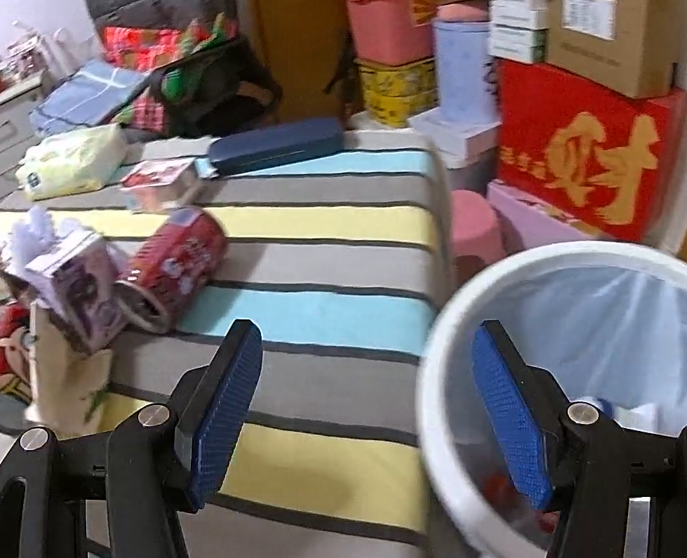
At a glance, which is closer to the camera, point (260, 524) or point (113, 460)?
point (113, 460)

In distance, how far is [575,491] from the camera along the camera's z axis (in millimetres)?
59

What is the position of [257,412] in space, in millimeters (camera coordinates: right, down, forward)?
(-46, 71, 219)

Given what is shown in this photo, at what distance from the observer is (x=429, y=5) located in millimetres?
853

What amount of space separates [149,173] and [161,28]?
0.650 m

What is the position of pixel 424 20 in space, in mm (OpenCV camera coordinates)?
(191, -607, 876)

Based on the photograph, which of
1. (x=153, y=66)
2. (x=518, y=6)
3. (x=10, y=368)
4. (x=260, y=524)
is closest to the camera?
(x=260, y=524)

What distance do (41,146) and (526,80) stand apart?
2.767 ft

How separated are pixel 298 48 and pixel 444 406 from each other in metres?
1.024

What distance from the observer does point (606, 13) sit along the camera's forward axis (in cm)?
50.8

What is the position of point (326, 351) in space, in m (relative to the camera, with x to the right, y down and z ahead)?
(-0.010, 0.042, 0.244)

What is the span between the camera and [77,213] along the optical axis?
0.407 metres

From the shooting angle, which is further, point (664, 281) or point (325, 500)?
point (664, 281)

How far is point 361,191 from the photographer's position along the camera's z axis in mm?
364

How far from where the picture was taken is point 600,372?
0.961 feet

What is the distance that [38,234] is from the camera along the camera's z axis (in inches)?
9.15

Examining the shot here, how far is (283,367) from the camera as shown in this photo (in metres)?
0.240

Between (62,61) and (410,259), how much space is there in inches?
57.22

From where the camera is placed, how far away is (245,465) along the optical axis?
0.196 meters

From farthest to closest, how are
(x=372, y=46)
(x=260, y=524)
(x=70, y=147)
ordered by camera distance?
(x=372, y=46)
(x=70, y=147)
(x=260, y=524)

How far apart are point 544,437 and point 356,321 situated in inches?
7.46

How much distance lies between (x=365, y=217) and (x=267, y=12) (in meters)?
0.823

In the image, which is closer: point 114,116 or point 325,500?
point 325,500
